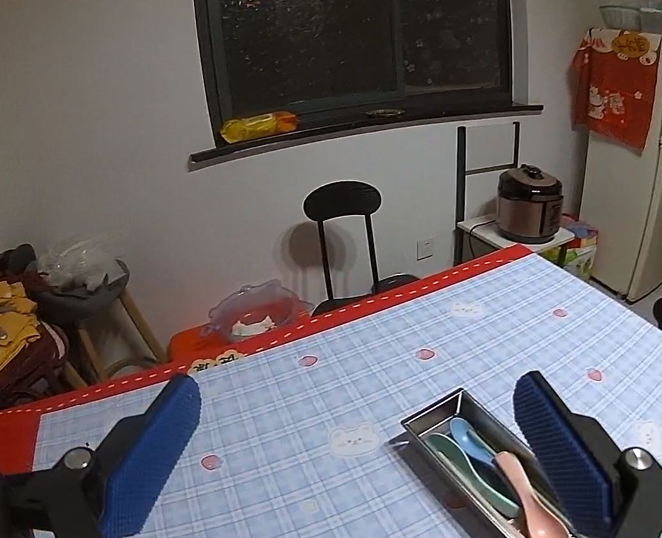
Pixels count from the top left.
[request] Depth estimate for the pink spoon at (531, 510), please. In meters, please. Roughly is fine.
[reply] 0.32 meters.
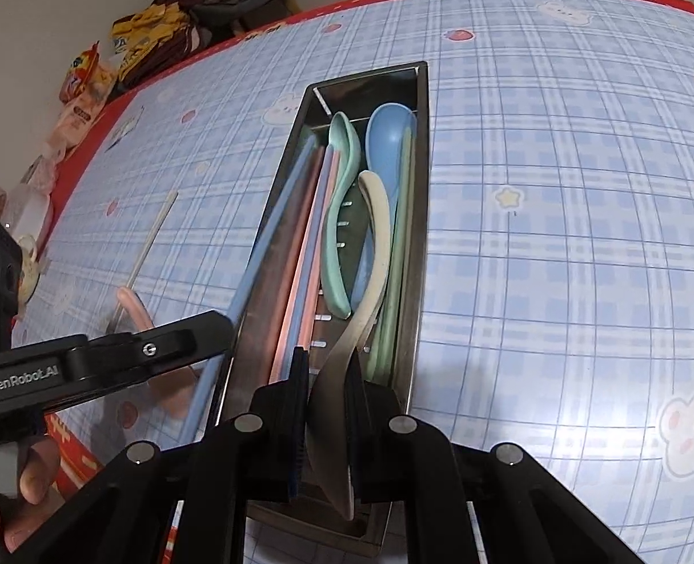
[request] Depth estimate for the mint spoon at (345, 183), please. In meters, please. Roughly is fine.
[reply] 0.21 meters.
